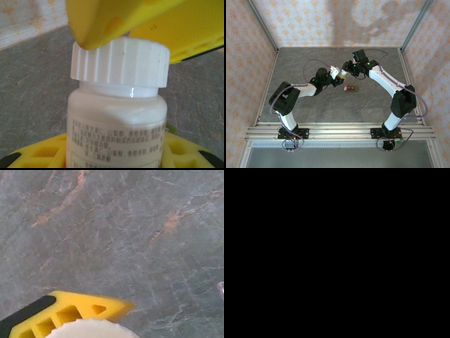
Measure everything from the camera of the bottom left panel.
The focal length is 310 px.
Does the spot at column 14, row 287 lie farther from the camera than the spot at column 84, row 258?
yes
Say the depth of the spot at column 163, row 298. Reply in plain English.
Estimated at 28.3 cm.
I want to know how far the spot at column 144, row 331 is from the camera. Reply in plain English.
About 29.9 cm.
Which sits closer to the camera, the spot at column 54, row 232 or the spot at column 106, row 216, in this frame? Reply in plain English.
That's the spot at column 106, row 216.
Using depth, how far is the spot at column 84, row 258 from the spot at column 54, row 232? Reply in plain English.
I get 5.2 cm.
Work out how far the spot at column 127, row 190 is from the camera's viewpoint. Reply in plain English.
Maybe 29.3 cm.
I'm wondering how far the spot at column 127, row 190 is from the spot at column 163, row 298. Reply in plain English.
Estimated: 10.6 cm.
